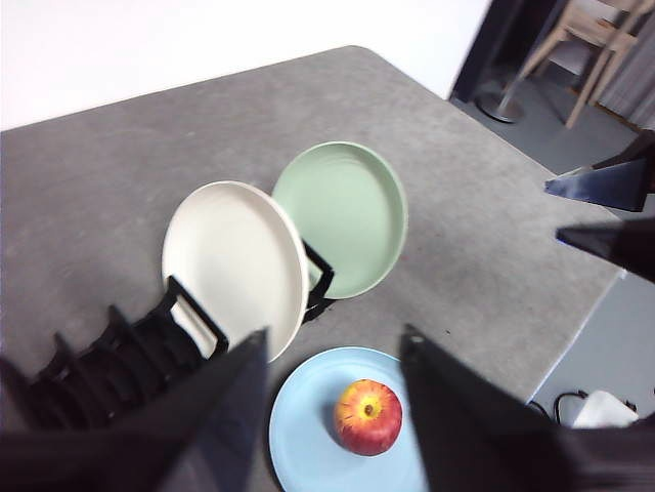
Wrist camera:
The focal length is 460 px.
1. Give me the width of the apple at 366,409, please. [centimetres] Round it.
It measures about 7 cm.
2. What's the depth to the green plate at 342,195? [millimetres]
Looks like 617 mm.
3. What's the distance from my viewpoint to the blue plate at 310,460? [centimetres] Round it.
The camera is 48 cm from the blue plate at 310,460.
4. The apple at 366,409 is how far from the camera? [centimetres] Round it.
Depth: 47 cm.
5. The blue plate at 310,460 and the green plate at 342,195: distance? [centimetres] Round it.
32 cm
